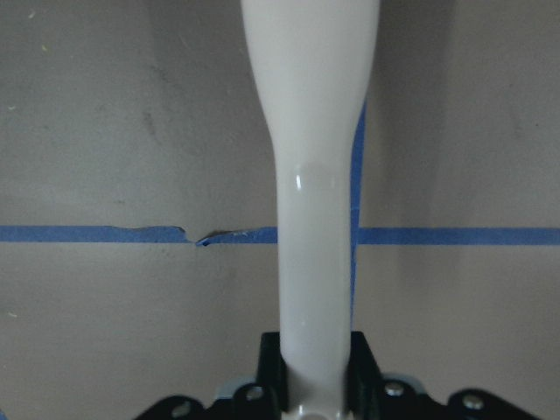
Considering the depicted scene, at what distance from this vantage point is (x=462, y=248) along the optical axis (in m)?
0.20

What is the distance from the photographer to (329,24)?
0.406ft

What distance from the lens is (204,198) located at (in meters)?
0.20

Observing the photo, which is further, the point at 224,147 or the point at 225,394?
the point at 224,147

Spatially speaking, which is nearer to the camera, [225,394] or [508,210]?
[225,394]

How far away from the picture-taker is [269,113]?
137mm

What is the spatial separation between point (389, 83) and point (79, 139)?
0.472 feet

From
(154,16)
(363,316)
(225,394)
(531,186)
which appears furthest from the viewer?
(363,316)

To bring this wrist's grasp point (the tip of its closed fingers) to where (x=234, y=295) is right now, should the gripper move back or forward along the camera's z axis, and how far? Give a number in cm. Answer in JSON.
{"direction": "forward", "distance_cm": 6.6}

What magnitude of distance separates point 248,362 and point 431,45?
19.8 cm

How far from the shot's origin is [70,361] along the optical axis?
25.8 cm

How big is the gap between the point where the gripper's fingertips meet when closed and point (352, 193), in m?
0.08

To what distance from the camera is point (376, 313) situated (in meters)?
0.23

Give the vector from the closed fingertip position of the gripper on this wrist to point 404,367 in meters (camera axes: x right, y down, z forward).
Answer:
(0.061, 0.035, 0.082)

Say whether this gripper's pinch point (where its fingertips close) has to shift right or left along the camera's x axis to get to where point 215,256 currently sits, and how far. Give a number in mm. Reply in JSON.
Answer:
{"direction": "left", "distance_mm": 47}

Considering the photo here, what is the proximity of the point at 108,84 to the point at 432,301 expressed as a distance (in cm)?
19.4

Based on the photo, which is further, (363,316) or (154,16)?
(363,316)

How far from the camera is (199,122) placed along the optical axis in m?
0.18

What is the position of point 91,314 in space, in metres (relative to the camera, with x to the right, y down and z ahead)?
(-0.112, 0.061, 0.239)

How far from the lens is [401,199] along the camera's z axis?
19.4 centimetres

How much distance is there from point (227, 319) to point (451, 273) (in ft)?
0.41

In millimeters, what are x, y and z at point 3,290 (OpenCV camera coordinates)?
(-161, 46, 235)

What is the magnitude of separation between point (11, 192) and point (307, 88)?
0.17 m

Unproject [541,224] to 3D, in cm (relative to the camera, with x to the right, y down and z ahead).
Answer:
(12.6, 0.6, 19.6)

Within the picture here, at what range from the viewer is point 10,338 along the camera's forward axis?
252 millimetres

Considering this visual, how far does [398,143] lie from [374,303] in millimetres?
90

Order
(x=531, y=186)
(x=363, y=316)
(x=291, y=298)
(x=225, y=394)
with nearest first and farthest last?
(x=225, y=394), (x=291, y=298), (x=531, y=186), (x=363, y=316)
